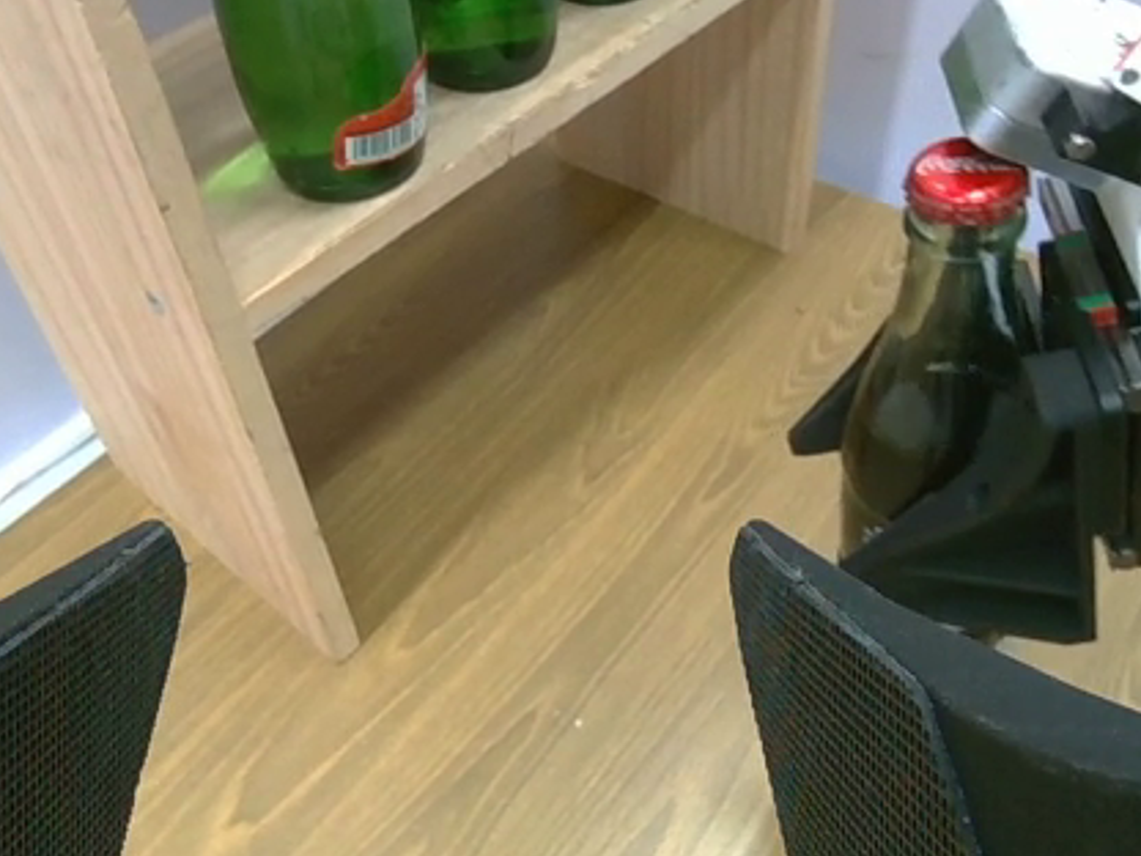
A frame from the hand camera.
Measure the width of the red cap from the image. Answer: 2.7 centimetres
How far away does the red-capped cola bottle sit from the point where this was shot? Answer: 27.5 centimetres
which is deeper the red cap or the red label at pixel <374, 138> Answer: The red label
